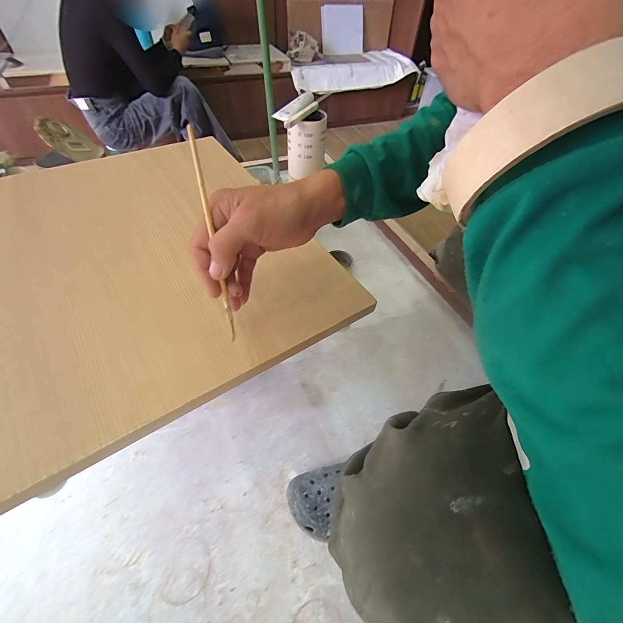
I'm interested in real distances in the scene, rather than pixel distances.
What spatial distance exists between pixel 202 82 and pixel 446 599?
7.664 feet

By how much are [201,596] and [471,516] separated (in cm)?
52.2

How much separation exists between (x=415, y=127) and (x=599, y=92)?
209mm

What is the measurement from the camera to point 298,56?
2.051 m

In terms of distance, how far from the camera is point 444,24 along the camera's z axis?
0.169 m

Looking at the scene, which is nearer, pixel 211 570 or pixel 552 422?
pixel 552 422

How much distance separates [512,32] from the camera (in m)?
0.134

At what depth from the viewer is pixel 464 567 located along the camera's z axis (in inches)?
4.75

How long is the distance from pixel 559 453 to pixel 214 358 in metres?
0.270

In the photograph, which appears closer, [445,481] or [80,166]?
[445,481]

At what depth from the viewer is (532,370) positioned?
12.0 centimetres

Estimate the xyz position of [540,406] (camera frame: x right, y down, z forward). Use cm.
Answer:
(9.0, 3.7, 11.8)

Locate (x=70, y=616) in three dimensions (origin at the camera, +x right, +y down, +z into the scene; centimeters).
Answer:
(-34.8, 44.0, 43.2)

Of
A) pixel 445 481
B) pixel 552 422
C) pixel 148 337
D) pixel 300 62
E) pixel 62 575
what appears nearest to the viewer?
pixel 552 422

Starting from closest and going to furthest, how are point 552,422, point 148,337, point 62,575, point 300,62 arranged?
point 552,422, point 148,337, point 62,575, point 300,62

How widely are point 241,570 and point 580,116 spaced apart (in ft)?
2.066

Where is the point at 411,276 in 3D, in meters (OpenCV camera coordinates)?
(0.299, -0.105, 0.896)

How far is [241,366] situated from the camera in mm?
297

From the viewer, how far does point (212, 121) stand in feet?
5.331

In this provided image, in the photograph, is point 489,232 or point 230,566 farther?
point 230,566

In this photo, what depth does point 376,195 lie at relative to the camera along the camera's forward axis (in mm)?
290

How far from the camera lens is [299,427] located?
60.7 cm

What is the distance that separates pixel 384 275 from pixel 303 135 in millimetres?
458
